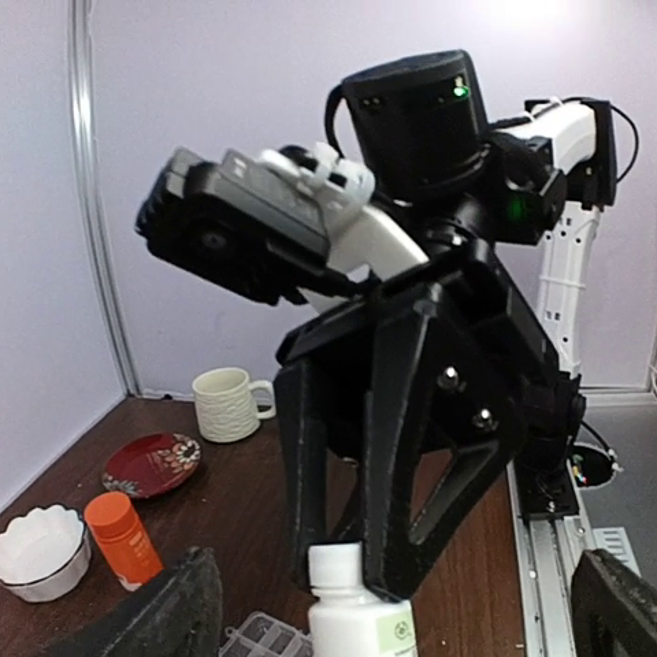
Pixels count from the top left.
**Seen by the camera, which item is not farther left, the labelled bottle at (114, 523) or the small white bottle at (351, 622)?**
The small white bottle

**If the small white bottle at (351, 622) tows the labelled bottle at (114, 523) behind it, which way is the pair heading in the image, right or left?**
Right

**In a depth map where nearer surfaces are rendered brighter, which of the labelled bottle at (114, 523) or the small white bottle at (351, 622) would appear darker?**
The labelled bottle

